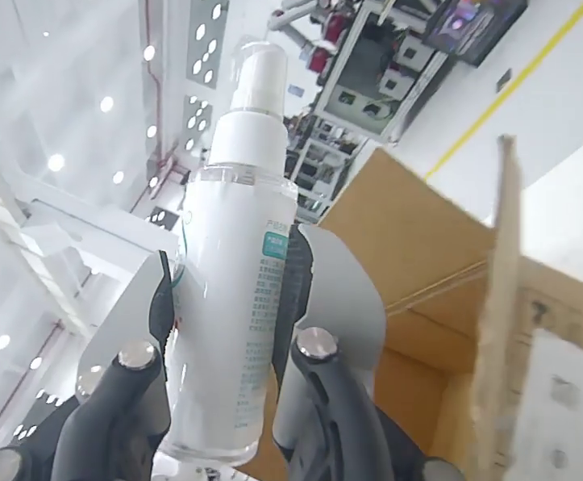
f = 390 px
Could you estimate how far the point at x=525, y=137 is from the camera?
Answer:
Around 190.3 centimeters
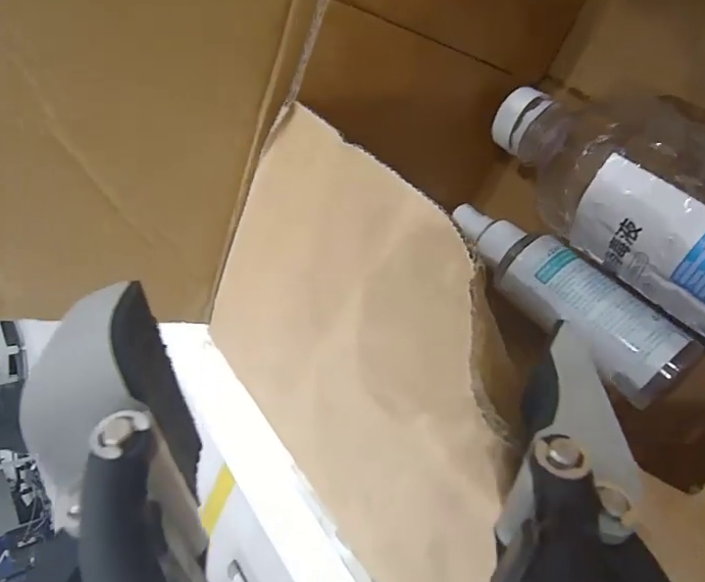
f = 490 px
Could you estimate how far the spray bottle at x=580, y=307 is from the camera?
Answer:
Around 21.9 centimeters
